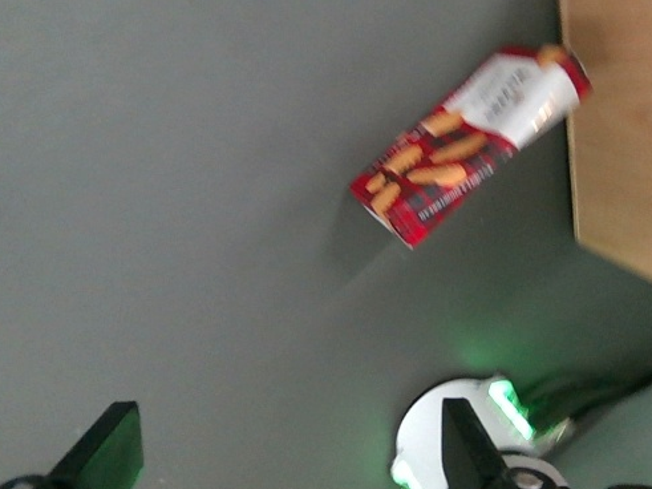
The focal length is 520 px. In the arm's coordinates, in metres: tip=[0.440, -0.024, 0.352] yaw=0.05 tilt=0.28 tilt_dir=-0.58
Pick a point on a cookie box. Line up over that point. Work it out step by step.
Cookie box: pixel (469, 152)
Where the gripper would land: (224, 178)
Error right in the image ≈ 0.203 m
Error up in the image ≈ 0.030 m
Image right, in the arm's axes = (cos(yaw), sin(yaw)) = (cos(0.05), sin(0.05)) = (0.999, 0.050)
Image up, in the arm's axes = (-sin(yaw), cos(yaw)) = (-0.050, 0.999)
Move = error right × image right + error up × image up = 0.203 × (0.999, 0.050) + 0.030 × (-0.050, 0.999) = (0.201, 0.040) m
Goal = tip + move = (0.440, -0.024) + (0.201, 0.040) = (0.641, 0.016) m
Distance to move = √(0.201² + 0.040²) = 0.205 m
Lined up before the move (within 0.02 m)? 0.205 ≥ 0.02, so no
